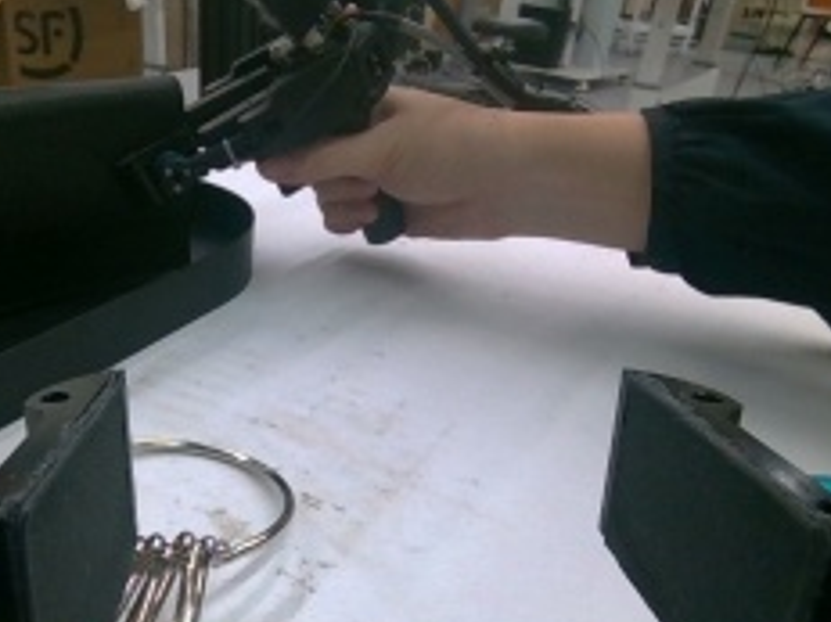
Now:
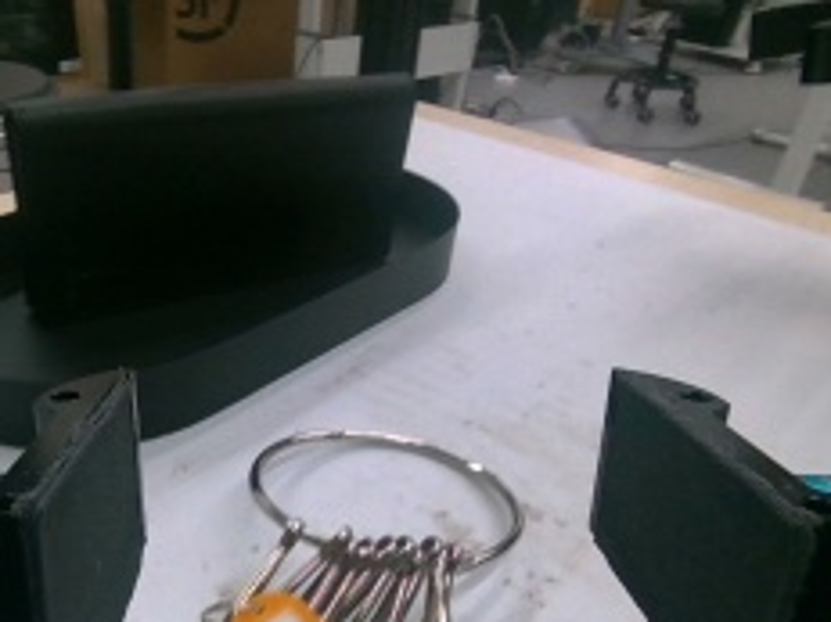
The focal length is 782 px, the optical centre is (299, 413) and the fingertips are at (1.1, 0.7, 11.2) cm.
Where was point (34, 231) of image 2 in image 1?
out of view
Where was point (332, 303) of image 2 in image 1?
[114, 312]
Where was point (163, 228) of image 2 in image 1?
out of view
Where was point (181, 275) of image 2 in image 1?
out of view
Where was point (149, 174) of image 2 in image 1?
out of view
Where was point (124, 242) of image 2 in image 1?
out of view
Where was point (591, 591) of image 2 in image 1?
[363, 571]
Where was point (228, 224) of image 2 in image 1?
[1, 241]
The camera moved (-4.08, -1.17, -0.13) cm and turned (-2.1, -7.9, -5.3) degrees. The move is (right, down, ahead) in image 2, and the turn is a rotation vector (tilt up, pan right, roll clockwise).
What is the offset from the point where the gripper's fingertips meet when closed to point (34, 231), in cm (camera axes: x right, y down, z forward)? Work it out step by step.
In image 1: out of view, so can't triangulate
Estimated depth: about 31.2 cm
Right of the camera = (x - centre x) * depth / focal length = (34 - 299) * 31.2 / 782 = -10.6 cm
Down from the camera = (y - centre y) * depth / focal length = (231 - 413) * 31.2 / 782 = -7.3 cm
From the fingertips = (right, down, depth) - fingertips = (-10.6, -7.3, 31.2) - (1.1, 0.7, 11.2) = (-11.7, -8.0, 20.0) cm
Between the fingers? no
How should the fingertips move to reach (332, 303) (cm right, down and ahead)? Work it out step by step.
In image 1: (114, 312)
Lens distortion: small
Corrected for the turn = (114, 312) rotated by (2.1, 7.9, 5.3) degrees = (235, 274)
Disparity in x = 235 - 332 = -97 px
Pixels from centre = 235 - 299 = -64 px
Depth = (focal length * move right - pixels from centre * move ahead) / disparity = (782 * (-4.08) - (-64) * (-0.13)) / (-97) = (-3190.56 - 8.32) / (-97) = -3198.88 / (-97) = 33.0 cm
Right of the camera = (x - centre x) * depth / focal length = (332 - 299) * 33.0 / 782 = 1.4 cm
Down from the camera = (y - centre y) * depth / focal length = (303 - 413) * 33.0 / 782 = -4.6 cm
From the fingertips = (right, down, depth) - fingertips = (1.4, -4.6, 33.0) - (1.1, 0.7, 11.2) = (0.3, -5.3, 21.8) cm
Between the fingers? no
